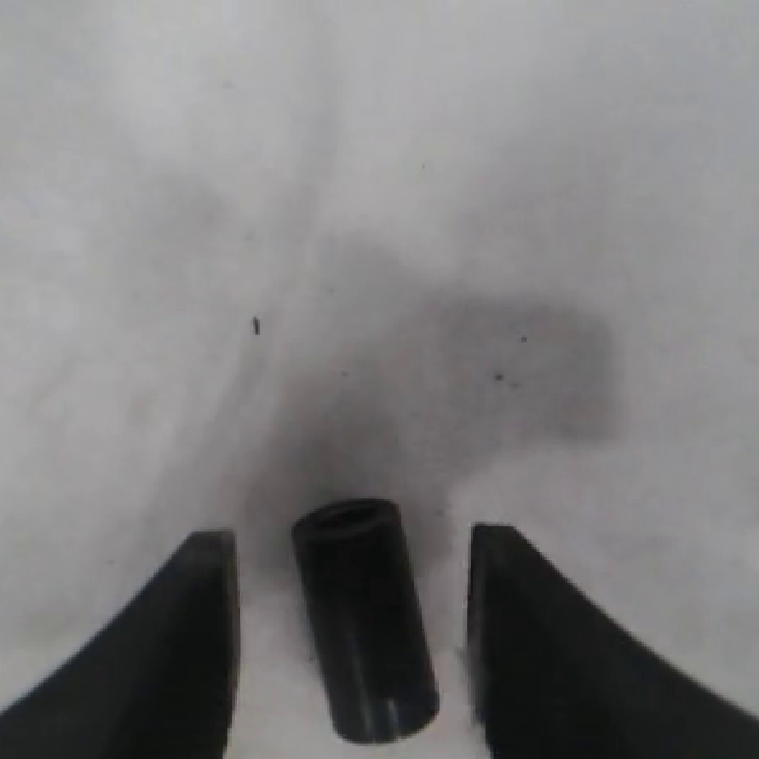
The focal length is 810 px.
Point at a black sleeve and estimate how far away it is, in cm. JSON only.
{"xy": [363, 625], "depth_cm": 12.2}
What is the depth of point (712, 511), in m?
0.149
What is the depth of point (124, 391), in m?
0.128
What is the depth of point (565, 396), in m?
0.141
